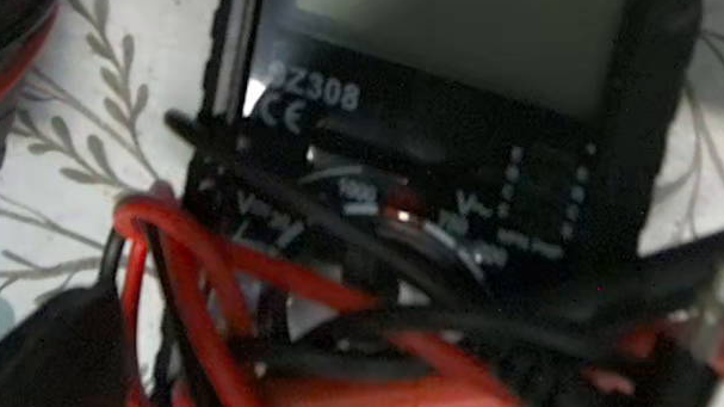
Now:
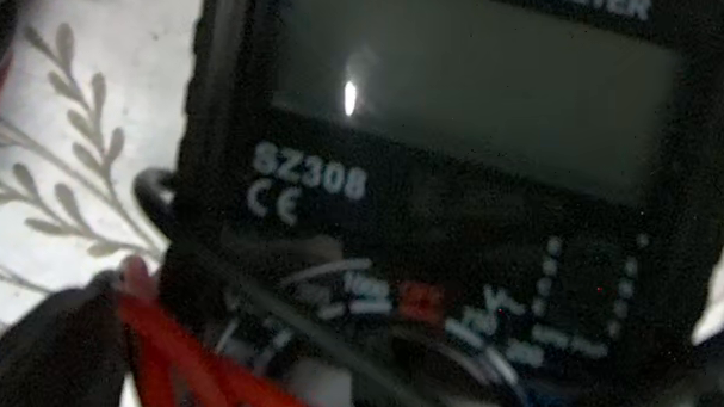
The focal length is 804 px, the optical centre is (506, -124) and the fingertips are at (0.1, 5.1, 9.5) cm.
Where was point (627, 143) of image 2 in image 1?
[578, 63]
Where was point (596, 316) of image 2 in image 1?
[552, 219]
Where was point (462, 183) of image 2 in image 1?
[439, 97]
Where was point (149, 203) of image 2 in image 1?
[177, 122]
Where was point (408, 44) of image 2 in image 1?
out of view
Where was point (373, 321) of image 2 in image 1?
[356, 211]
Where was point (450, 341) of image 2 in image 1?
[427, 241]
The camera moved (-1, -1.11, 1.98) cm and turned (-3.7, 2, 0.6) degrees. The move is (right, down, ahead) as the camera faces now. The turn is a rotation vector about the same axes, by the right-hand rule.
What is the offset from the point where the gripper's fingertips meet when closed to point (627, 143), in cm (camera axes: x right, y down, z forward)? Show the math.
Match in image 1: (578, 63)
Lens distortion: small
Without the rotation = (578, 63) rotated by (3.7, -2, -0.6) degrees = (551, 8)
Shift in y = 8 − 143 = -135 px
Pixels from centre = 8 − (-124) = 132 px
Depth = (focal length × move down − pixels from centre × move ahead) / shift = (804 × (-1.11) − 132 × 1.98) / (-135) = (-892.44 − 261.36) / (-135) = -1153.8 / (-135) = 8.5 cm
Right of the camera ≈ 1.3 cm
Down from the camera ≈ 2.6 cm
From the fingertips = (right, down, depth) − fingertips = (1.3, 2.6, 8.5) − (0.1, 5.1, 9.5) = (1.2, -2.5, -1.0) cm
Between the fingers? no
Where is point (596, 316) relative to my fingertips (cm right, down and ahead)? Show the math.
Match in image 1: (552, 219)
Lens distortion: small
Without the rotation = (552, 219) rotated by (3.7, -2, -0.6) degrees = (526, 158)
Shift in y = 158 − 316 = -158 px
Pixels from centre = 158 − (-124) = 282 px
Depth = (focal length × move down − pixels from centre × move ahead) / shift = (804 × (-1.11) − 282 × 1.98) / (-158) = (-892.44 − 558.36) / (-158) = -1450.8 / (-158) = 9.2 cm
Right of the camera ≈ 1.0 cm
Down from the camera ≈ 4.7 cm
From the fingertips = (right, down, depth) − fingertips = (1.0, 4.7, 9.2) − (0.1, 5.1, 9.5) = (0.9, -0.4, -0.3) cm
Between the fingers? yes
